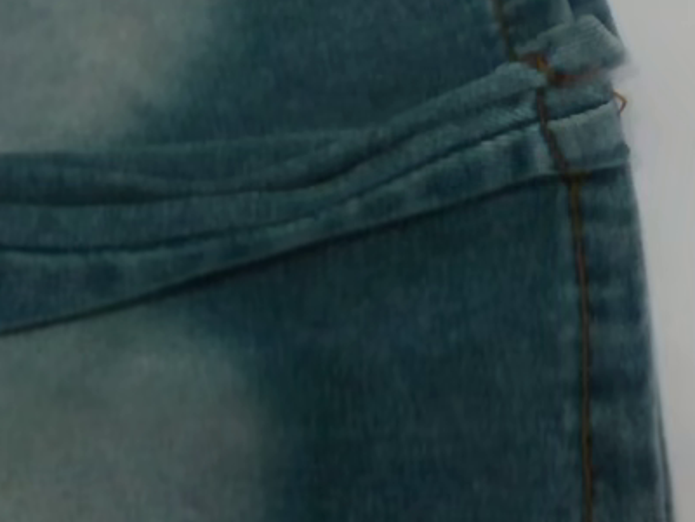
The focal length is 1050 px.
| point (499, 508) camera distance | 8.5 in |
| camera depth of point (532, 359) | 8.9 in |
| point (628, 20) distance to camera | 10.0 in |
